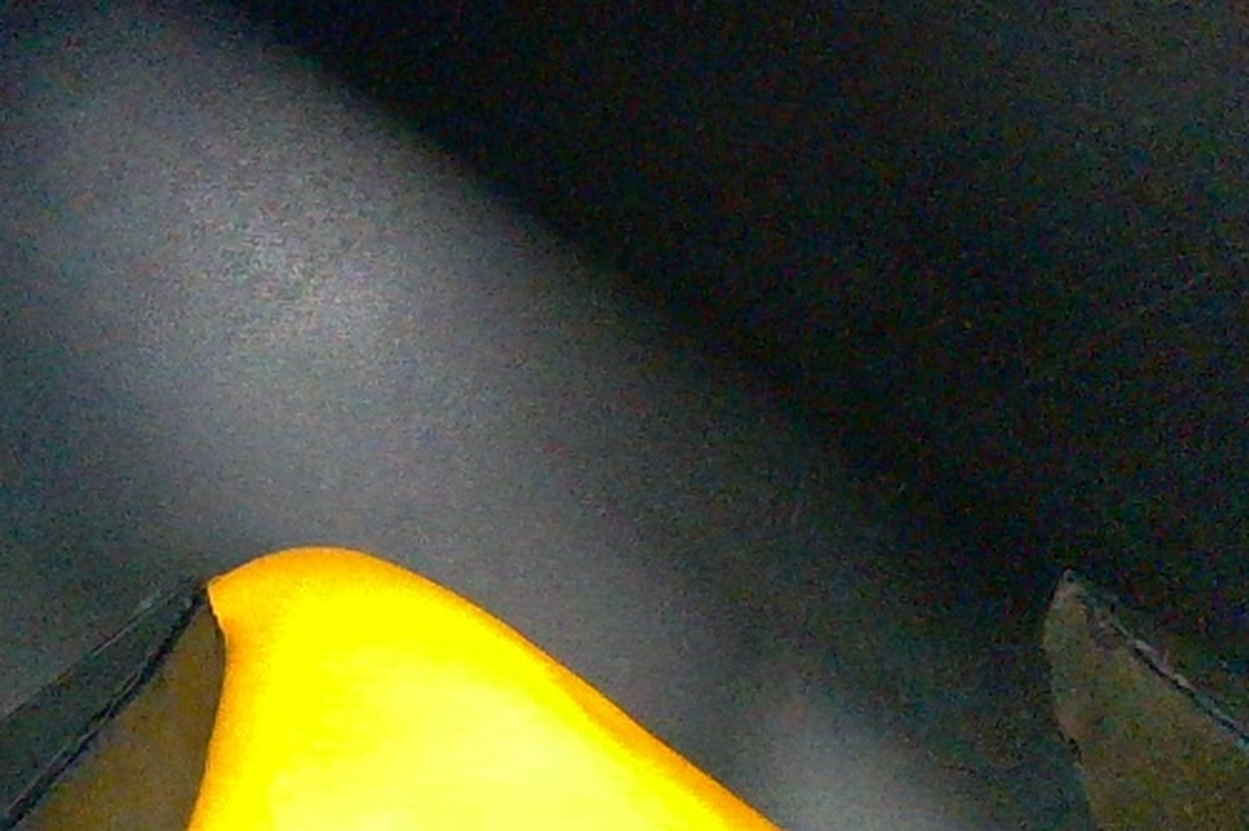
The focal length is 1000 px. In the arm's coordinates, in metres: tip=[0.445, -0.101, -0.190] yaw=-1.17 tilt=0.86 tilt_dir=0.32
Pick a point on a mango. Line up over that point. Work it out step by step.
Mango: at (459, 804)
Spot straight below the gripper: (565, 645)
Error right in the image ~ -0.015 m
Error up in the image ~ -0.018 m
Image right, in the arm's axes = (cos(yaw), sin(yaw)) = (cos(-1.17), sin(-1.17)) = (0.390, -0.921)
Image up, in the arm's axes = (-sin(yaw), cos(yaw)) = (0.921, 0.390)
Move = error right * image right + error up * image up = -0.015 * (0.390, -0.921) + (-0.018) * (0.921, 0.390) = (-0.022, 0.007) m
New position = tip + move = (0.445, -0.101) + (-0.022, 0.007) = (0.423, -0.094) m
Distance to move = sqrt((-0.022)**2 + 0.007**2) = 0.023 m
Lined up to begin with (within 0.02 m)? 0.023 >= 0.02, so no
